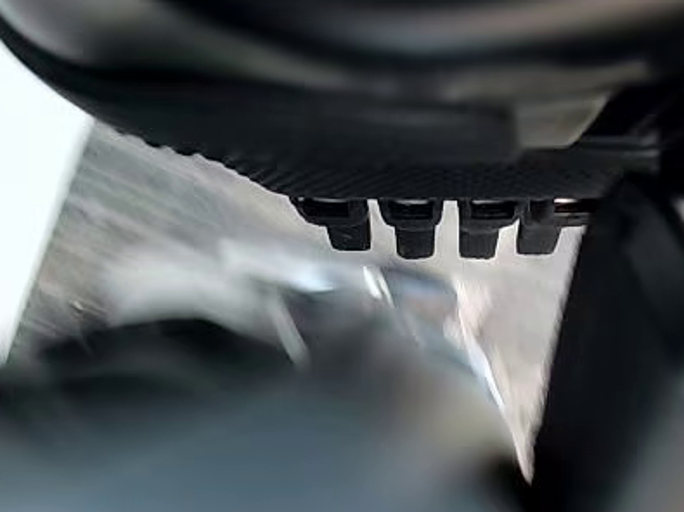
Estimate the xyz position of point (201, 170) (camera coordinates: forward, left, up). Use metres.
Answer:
(0.613, 0.145, 0.088)

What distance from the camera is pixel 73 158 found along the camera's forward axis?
63.6 cm

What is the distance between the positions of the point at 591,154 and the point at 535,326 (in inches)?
22.32

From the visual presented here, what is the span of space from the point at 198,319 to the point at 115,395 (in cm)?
2.3

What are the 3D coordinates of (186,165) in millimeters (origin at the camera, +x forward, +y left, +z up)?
(615, 161, 93)

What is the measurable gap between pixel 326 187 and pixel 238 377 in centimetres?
3.7

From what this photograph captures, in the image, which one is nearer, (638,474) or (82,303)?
(638,474)

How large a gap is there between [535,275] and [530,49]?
57.6 cm

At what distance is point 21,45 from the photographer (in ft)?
0.20

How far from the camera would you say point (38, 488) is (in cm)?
5.4

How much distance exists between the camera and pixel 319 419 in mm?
65

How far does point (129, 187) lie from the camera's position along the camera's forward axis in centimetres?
62.7

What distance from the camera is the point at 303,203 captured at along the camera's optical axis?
4.81 inches

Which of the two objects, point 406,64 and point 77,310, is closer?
point 406,64

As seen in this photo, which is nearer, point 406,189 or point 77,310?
point 406,189

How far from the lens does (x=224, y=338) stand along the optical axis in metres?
0.08

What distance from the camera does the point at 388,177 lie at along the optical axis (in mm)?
84

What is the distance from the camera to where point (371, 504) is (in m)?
0.06

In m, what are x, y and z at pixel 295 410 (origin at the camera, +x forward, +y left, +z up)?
(0.065, 0.006, -0.020)

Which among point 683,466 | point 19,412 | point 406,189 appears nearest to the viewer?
point 683,466

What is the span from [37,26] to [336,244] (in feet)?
0.30

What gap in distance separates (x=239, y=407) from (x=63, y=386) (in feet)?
0.07

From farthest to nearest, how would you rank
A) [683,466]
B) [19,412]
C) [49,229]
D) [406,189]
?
[49,229]
[406,189]
[19,412]
[683,466]
